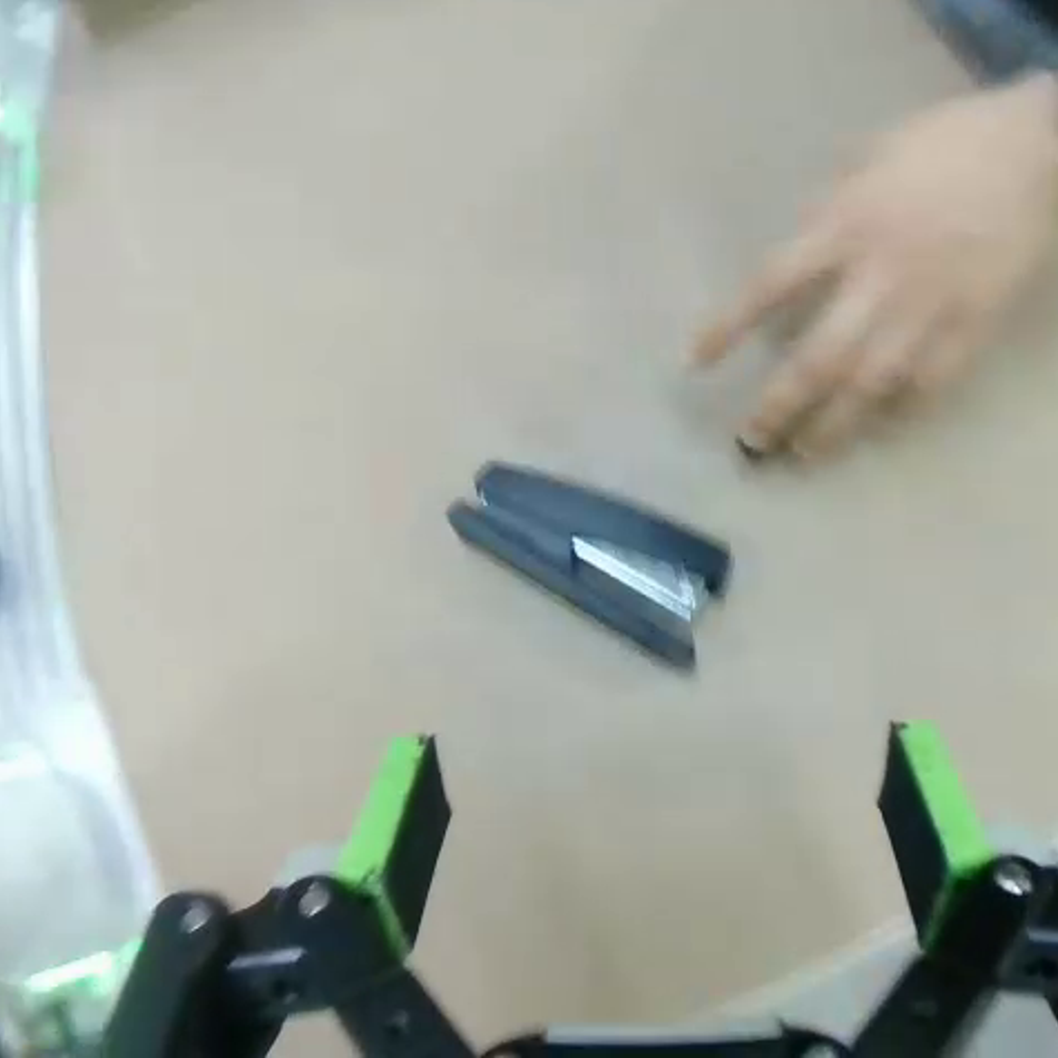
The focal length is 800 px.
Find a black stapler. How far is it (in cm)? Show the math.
Position in the image: (622, 562)
Edges: (477, 502), (703, 607)
Apparent span = sqrt((703 - 477)^2 + (607 - 502)^2) = 249 px
True span ≈ 10.6 cm
Depth = focal length * true span / apparent span = 800 * 10.6 / 249 = 34.1 cm
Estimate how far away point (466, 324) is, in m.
0.384
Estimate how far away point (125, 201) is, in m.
0.409
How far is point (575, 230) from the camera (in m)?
0.394
